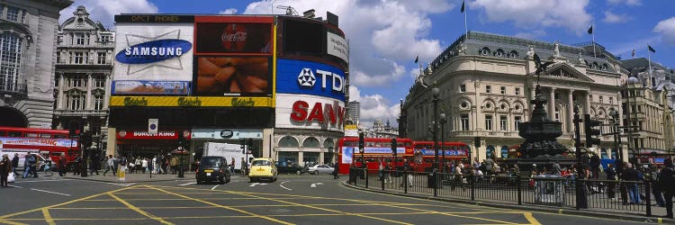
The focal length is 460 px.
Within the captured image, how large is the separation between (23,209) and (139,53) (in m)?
54.0

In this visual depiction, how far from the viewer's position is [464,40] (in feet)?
261

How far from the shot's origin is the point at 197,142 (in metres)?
62.2

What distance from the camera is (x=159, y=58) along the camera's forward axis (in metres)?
61.8

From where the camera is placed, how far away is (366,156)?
141 ft

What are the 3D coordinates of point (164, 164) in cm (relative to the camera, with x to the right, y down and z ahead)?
(-1536, 459, 4084)

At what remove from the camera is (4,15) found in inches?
1795

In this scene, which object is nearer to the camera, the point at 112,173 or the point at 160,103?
the point at 112,173

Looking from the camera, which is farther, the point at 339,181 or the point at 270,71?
the point at 270,71

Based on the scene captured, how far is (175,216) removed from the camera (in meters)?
11.1

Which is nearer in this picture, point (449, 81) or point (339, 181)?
point (339, 181)

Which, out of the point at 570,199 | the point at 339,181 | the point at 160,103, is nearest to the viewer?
the point at 570,199

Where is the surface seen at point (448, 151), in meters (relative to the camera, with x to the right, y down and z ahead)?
(10.79, 3.80, 44.72)

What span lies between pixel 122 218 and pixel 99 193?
833cm

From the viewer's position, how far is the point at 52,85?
4897 centimetres

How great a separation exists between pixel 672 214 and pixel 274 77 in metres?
53.2

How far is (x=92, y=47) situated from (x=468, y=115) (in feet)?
190

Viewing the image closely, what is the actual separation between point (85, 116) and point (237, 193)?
57383mm

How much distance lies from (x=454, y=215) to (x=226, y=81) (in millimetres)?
52491

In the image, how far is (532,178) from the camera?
15.2 metres

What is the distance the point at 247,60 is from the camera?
61.4m

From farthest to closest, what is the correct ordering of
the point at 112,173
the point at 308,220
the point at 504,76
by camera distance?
the point at 504,76
the point at 112,173
the point at 308,220

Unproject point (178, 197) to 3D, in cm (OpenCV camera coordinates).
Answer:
(-568, 304, 1647)
